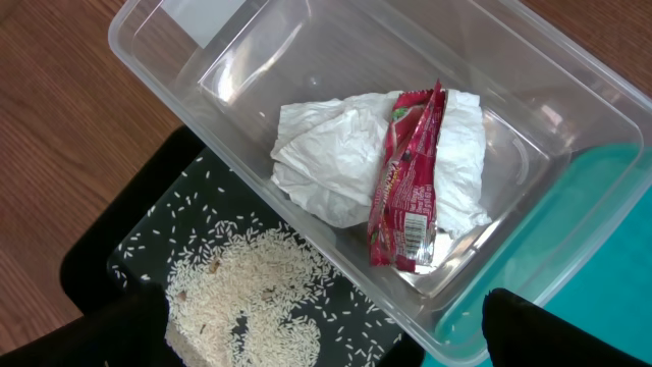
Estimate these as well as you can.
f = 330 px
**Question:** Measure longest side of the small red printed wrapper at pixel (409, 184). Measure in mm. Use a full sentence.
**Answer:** From one end to the other, the small red printed wrapper at pixel (409, 184) is roughly 130 millimetres.

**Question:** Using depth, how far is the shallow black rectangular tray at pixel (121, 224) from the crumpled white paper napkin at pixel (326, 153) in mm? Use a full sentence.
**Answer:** The straight-line distance between the shallow black rectangular tray at pixel (121, 224) and the crumpled white paper napkin at pixel (326, 153) is 207 millimetres.

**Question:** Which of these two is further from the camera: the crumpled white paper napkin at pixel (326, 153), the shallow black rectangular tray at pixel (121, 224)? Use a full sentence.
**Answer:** From the camera's viewpoint, the farther of the crumpled white paper napkin at pixel (326, 153) and the shallow black rectangular tray at pixel (121, 224) is the shallow black rectangular tray.

